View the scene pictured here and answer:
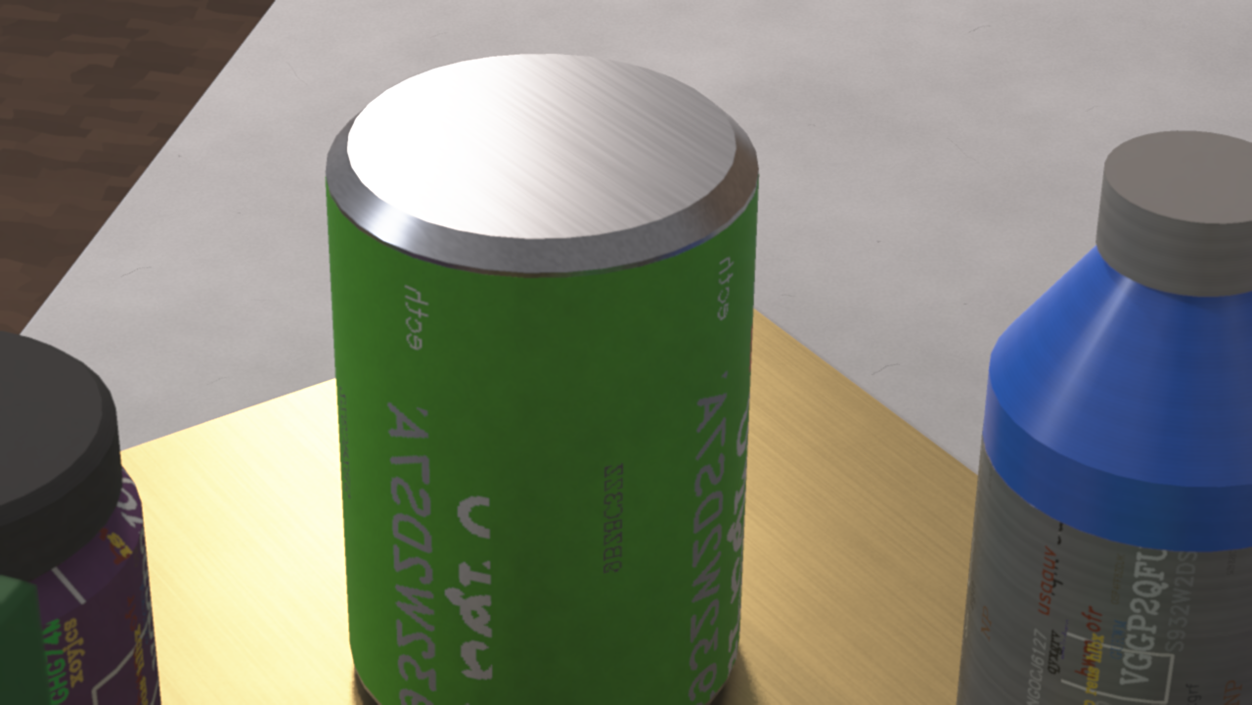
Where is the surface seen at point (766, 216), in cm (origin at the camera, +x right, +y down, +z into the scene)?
(3.4, -3.3, 68.9)

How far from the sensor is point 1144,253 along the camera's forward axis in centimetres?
43.8

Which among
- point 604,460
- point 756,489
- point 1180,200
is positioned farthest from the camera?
point 756,489

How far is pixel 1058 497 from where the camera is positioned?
450mm

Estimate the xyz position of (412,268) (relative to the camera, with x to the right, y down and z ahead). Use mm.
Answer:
(-35, -14, 461)

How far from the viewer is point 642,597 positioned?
495 millimetres

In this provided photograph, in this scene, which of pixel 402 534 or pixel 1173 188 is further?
pixel 402 534

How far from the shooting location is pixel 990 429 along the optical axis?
0.465 metres

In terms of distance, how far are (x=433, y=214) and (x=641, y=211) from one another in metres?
0.034

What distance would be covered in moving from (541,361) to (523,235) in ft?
0.071

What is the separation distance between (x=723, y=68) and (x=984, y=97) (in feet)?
0.229

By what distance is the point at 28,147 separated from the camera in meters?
2.252

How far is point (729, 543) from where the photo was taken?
1.673ft

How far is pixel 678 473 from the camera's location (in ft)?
1.594

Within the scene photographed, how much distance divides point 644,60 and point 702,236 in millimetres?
301

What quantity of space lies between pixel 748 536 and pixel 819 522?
1.5cm

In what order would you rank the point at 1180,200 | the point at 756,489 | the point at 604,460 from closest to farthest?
the point at 1180,200
the point at 604,460
the point at 756,489

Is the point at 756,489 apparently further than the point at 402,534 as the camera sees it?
Yes

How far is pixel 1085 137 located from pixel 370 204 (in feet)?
1.000

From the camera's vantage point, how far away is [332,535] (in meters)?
0.573

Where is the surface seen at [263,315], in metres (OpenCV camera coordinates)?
(-0.083, -0.008, 0.648)

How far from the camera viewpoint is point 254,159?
711 millimetres
